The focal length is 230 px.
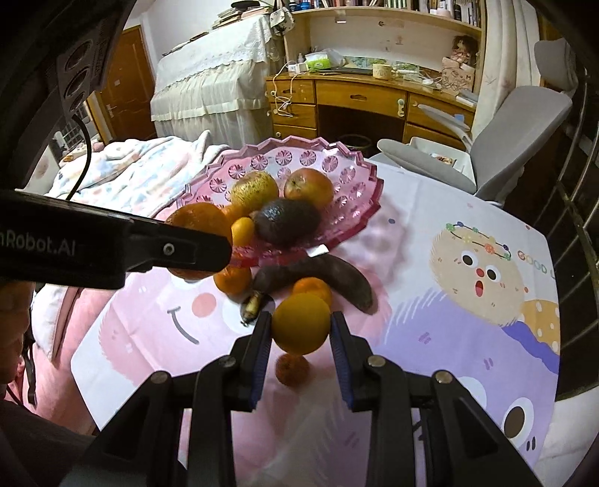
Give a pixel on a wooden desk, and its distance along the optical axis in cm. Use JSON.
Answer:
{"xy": [356, 97], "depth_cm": 91.3}

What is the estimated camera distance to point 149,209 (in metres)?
0.617

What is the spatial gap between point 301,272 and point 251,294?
0.215 ft

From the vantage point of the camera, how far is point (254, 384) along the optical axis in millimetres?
73

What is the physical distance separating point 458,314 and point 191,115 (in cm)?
199.6

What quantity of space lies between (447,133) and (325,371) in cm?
111.2

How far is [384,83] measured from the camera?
2.561 feet

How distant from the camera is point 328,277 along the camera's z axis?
243 millimetres

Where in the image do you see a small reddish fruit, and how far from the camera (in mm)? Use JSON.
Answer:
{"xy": [292, 368], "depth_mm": 184}

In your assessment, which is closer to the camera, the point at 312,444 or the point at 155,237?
the point at 155,237

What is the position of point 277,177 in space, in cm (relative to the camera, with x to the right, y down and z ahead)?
(-3.9, -13.9, 37.5)

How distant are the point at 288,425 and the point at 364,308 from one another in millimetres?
141

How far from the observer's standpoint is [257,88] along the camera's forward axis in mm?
1150

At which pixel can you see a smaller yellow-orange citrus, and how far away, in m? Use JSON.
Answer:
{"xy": [301, 324], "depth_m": 0.109}

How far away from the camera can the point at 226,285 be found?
0.245 m

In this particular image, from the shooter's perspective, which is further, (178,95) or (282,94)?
(178,95)

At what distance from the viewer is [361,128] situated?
4.565 feet

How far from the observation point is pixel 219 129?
1416 mm

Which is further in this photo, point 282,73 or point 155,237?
point 282,73

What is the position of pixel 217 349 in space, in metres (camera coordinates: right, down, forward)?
(-0.090, 0.099, 0.224)

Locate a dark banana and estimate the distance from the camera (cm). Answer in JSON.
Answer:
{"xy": [318, 275], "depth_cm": 24.7}
